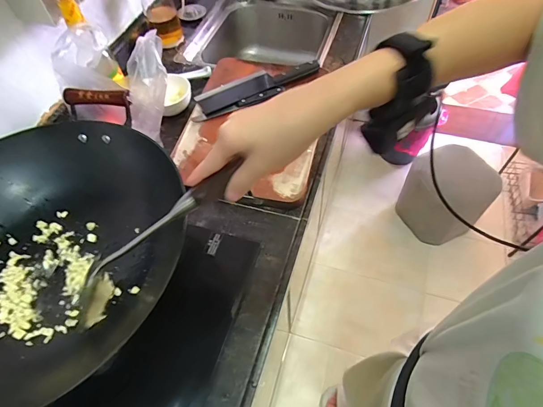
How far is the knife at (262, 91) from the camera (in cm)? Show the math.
Edges: (193, 118), (319, 69)
Real size parallel to the image plane ≈ 30.9 cm
Size in the image = √((319 - 193)² + (118 - 69)²) = 135 px
Focal length ≈ 350 px
Distance from the camera = focal length × real size / size in the image = 350 × 30.9 / 135 = 80.1 cm
